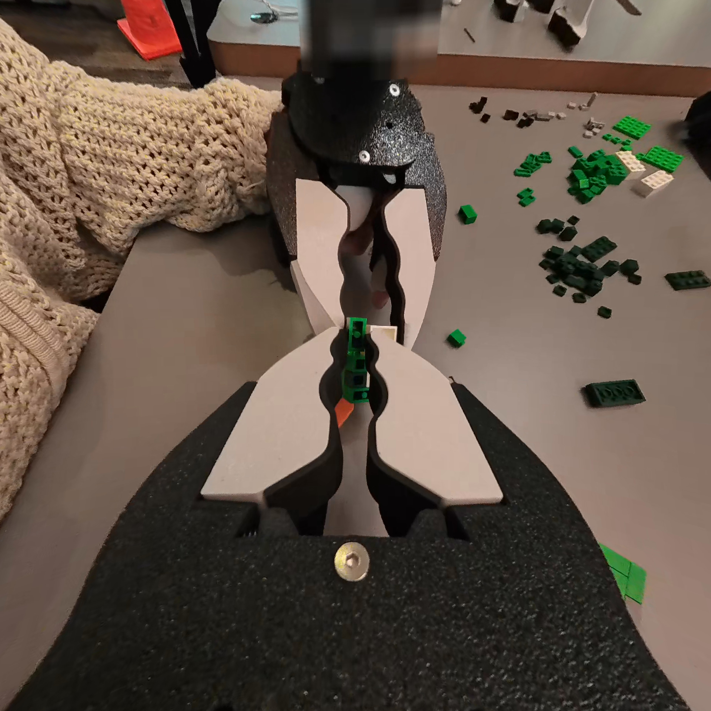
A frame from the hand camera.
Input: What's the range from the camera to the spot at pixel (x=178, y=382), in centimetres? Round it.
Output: approximately 21 centimeters
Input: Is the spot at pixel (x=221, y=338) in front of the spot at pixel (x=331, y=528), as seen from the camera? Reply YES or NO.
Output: NO
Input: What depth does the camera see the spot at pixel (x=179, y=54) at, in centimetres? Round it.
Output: approximately 175 centimeters
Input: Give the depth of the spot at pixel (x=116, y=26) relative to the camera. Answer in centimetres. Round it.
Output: approximately 188 centimeters
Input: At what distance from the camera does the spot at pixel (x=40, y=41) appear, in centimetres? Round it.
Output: approximately 177 centimeters
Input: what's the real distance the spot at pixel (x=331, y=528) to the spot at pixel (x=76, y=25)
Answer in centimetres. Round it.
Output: approximately 327 centimeters
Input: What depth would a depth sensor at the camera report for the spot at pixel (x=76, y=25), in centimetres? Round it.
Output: approximately 188 centimeters
